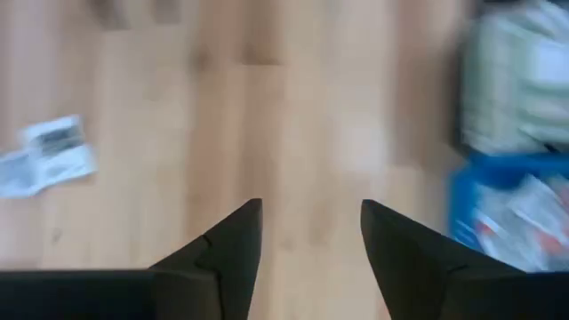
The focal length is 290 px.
**Does the TCP fall short of the blue bin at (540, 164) after 30 millimetres along its heading?**
Yes

**Lateral offset direction of the blue bin relative to the TCP: left or right? Answer in a sentence.**
With respect to the fingers, the blue bin is located on the right.

